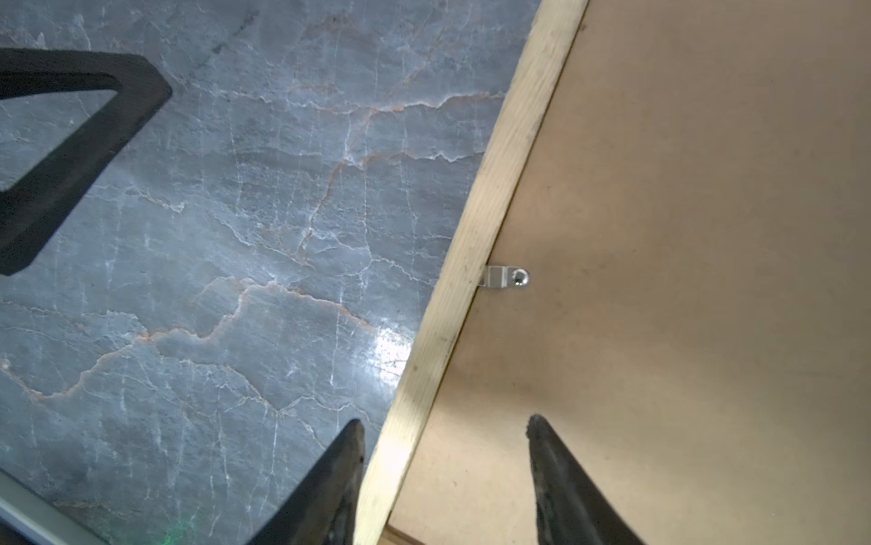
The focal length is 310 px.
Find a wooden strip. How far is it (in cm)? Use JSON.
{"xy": [558, 17], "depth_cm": 10.3}
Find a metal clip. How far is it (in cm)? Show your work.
Location: (500, 277)
Edges: (482, 275), (528, 278)
Size in the image = sqrt((528 - 482)**2 + (278 - 275)**2) = 46 px
Physical size ~ 1.8 cm
Depth = focal length * physical size / size in the image = 310 * 1.8 / 46 = 12.1 cm
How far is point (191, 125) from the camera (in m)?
0.147
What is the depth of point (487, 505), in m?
0.130
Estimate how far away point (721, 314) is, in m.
0.112
